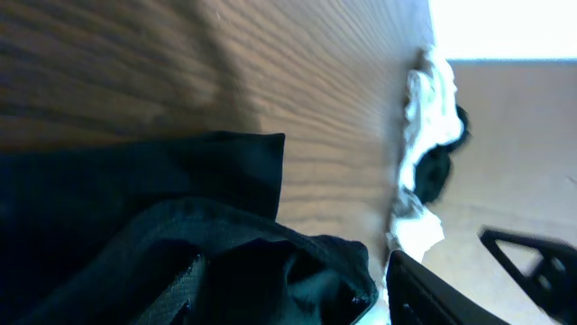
* **depth of the spot at pixel (394, 302):** 88mm.
* **depth of the spot at pixel (210, 225):** 89mm.
* **depth of the spot at pixel (168, 273):** 74mm.
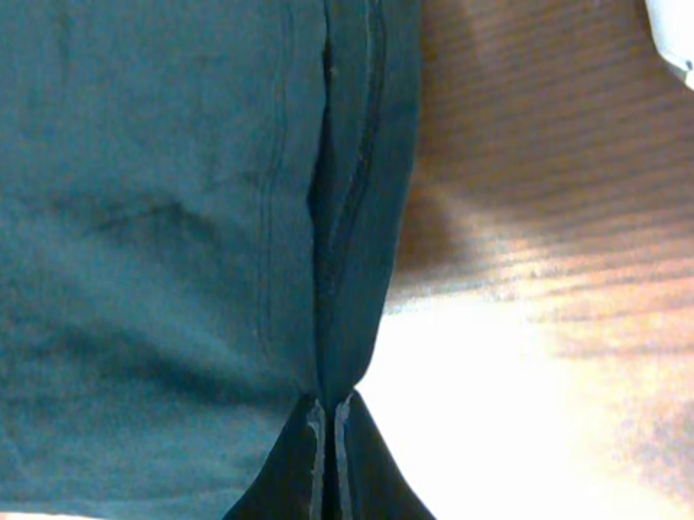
* **depth of the spot at pixel (596, 265):** 148mm.
* **depth of the spot at pixel (528, 282):** 155mm.
* **depth of the spot at pixel (505, 45):** 145mm.
